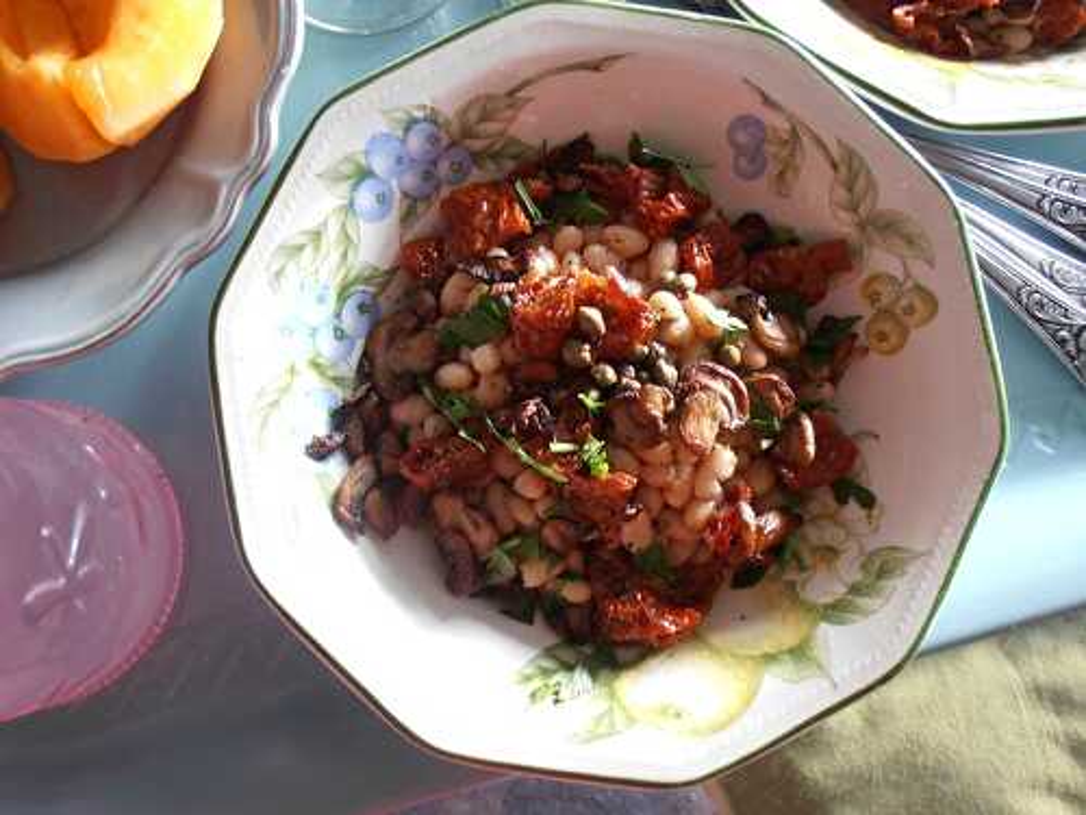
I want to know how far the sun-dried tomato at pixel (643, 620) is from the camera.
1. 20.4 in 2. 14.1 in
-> 1.
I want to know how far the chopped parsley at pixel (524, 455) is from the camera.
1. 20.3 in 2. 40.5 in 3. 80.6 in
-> 1.
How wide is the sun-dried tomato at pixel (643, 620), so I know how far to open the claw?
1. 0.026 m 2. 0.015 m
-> 2.
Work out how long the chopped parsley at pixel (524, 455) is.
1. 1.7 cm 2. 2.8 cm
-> 2.
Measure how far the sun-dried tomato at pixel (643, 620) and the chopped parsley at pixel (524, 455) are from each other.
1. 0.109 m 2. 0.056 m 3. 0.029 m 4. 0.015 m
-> 2.
